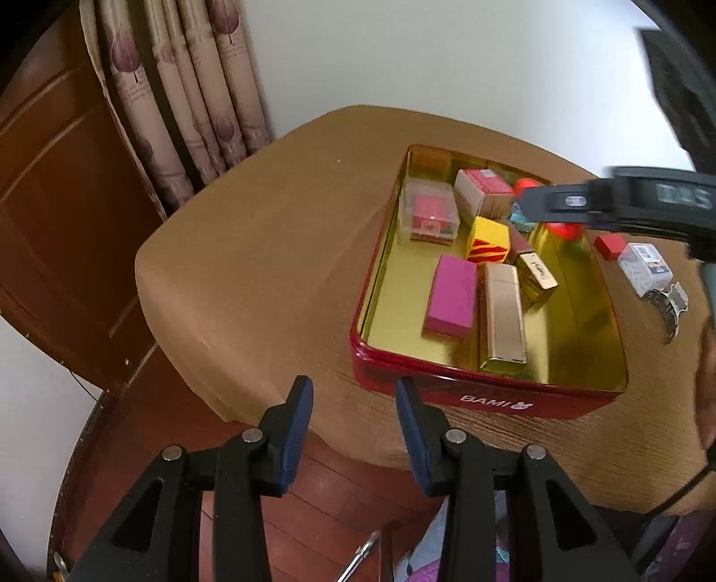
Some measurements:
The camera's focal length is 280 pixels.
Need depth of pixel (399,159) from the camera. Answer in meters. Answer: ~0.342 m.
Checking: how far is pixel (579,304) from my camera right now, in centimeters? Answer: ~18.5 cm.
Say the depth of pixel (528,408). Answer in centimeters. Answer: ~13.4 cm.
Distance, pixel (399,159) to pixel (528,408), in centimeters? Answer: ~34.1 cm.
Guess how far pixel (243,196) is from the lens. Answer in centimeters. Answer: ~31.9 cm.
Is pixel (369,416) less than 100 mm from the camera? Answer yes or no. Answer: No.
